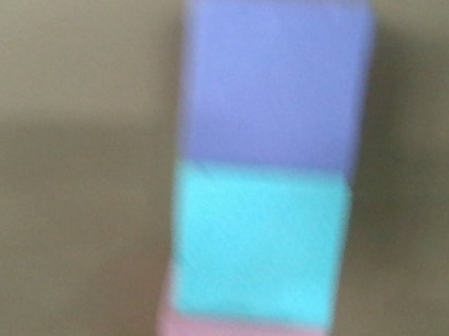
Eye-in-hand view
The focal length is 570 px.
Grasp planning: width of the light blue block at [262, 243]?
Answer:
Somewhere near 6.0 cm.
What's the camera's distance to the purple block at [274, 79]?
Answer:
About 19.2 cm.
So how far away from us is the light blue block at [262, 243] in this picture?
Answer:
The camera is 20.6 cm from the light blue block at [262, 243].
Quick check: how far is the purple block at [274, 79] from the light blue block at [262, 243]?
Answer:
I get 5.8 cm.
